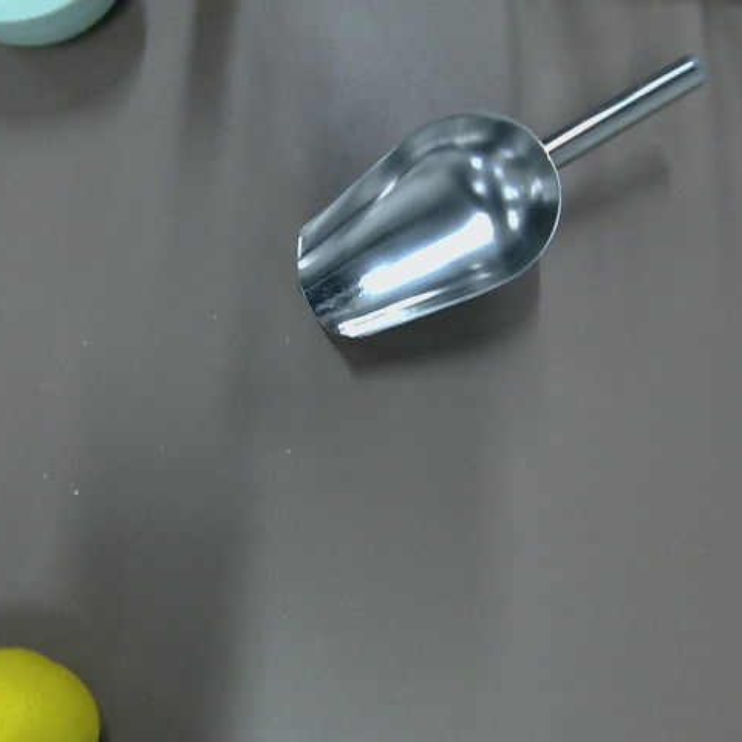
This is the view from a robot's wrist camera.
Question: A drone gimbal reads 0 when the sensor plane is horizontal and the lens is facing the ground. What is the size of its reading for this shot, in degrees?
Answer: approx. 11°

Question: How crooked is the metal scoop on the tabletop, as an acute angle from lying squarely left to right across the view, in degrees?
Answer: approx. 26°

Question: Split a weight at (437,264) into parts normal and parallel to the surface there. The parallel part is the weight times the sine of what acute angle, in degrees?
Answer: approx. 3°

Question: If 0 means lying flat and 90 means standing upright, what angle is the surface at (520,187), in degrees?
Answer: approx. 43°

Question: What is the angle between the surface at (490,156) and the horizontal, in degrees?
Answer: approx. 35°

